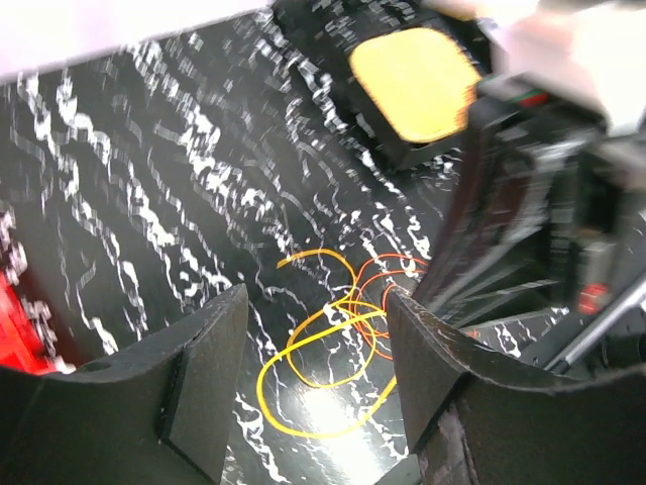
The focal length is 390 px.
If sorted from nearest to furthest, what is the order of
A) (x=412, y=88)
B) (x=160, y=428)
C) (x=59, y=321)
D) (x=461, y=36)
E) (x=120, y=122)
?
(x=160, y=428) → (x=59, y=321) → (x=120, y=122) → (x=412, y=88) → (x=461, y=36)

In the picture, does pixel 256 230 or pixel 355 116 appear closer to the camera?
pixel 256 230

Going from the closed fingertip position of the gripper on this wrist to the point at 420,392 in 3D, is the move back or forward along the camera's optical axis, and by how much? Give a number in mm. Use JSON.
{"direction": "back", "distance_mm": 50}

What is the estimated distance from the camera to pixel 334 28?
2.300ft

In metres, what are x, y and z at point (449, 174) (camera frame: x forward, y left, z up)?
(0.631, -0.201, 0.115)

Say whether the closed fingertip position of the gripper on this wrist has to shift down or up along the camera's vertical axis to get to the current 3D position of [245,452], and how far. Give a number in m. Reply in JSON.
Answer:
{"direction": "down", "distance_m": 0.208}

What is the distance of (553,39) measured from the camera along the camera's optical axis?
0.417 ft

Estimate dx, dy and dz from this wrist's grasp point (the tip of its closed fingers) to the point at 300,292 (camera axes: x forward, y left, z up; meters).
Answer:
(0.362, 0.029, -0.041)

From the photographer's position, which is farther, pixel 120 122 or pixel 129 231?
pixel 120 122

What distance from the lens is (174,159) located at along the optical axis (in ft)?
1.789

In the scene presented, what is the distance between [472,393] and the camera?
66mm

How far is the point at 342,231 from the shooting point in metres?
0.555

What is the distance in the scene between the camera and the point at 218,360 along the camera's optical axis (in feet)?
0.350

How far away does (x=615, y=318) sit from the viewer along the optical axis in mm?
588

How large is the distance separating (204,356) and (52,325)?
447mm

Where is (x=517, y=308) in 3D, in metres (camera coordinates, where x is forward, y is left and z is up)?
(0.197, -0.097, -0.031)

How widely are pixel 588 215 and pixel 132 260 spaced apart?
47.4 centimetres

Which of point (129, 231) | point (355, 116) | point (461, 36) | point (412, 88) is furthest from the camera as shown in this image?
point (461, 36)

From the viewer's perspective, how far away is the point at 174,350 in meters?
0.084

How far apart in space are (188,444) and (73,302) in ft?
1.486

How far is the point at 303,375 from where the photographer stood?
1.554ft

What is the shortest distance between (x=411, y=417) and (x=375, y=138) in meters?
0.564

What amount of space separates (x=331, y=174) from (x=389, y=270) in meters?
0.166

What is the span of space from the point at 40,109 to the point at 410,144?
0.512m

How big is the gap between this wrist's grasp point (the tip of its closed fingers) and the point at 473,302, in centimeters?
8.8

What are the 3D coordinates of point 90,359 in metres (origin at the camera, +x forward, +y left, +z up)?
(0.435, 0.261, -0.126)

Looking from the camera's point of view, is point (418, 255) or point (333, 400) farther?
point (418, 255)
